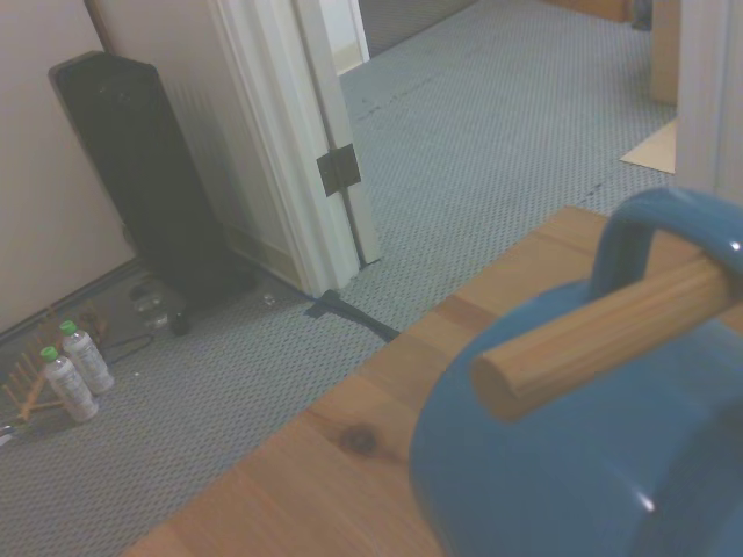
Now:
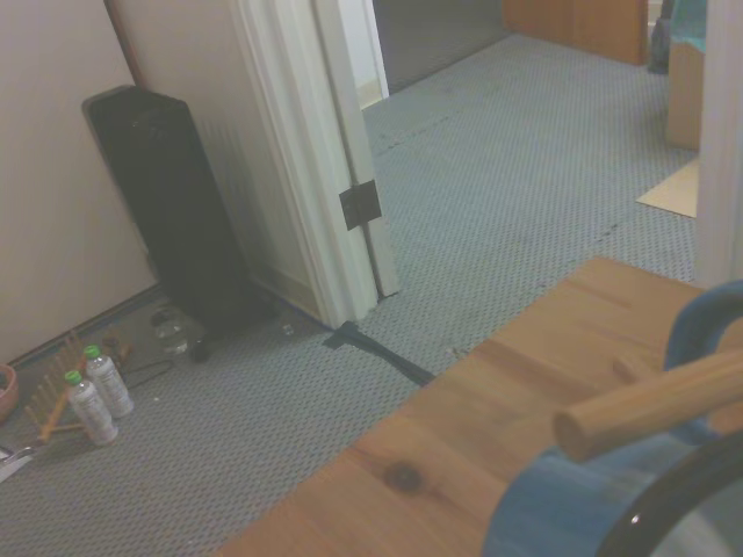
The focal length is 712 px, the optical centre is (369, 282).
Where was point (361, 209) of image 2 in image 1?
[340, 174]
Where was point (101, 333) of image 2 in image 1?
[79, 309]
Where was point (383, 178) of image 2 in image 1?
[365, 143]
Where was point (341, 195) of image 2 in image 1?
[319, 160]
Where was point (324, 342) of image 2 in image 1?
[306, 312]
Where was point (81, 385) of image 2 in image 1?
[58, 362]
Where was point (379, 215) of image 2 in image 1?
[358, 180]
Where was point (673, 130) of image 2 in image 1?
[657, 87]
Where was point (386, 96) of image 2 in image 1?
[366, 60]
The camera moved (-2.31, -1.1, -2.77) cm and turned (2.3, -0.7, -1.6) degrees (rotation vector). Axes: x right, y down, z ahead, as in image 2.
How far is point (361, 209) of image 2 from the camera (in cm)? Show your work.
Same point in image 1: (340, 174)
Lens distortion: small
Without the rotation = (340, 174) rotated by (-2.3, 0.7, 1.6) degrees = (351, 202)
Shift in x = 351 - 361 = -10 px
Pixels from centre = 351 - 369 = -18 px
Depth = (focal length · move right - pixels from centre · move ahead) / shift = (712 · (-2.31) - (-18) · (-2.77)) / (-10) = (-1644.72 - 49.86) / (-10) = -1694.58 / (-10) = 169.5 cm
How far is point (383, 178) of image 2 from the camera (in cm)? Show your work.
Same point in image 1: (365, 143)
Lens distortion: small
Without the rotation = (365, 143) rotated by (-2.3, 0.7, 1.6) degrees = (377, 173)
Shift in x = 377 - 383 = -6 px, too small to triangulate
Depth ≈ 245.8 cm
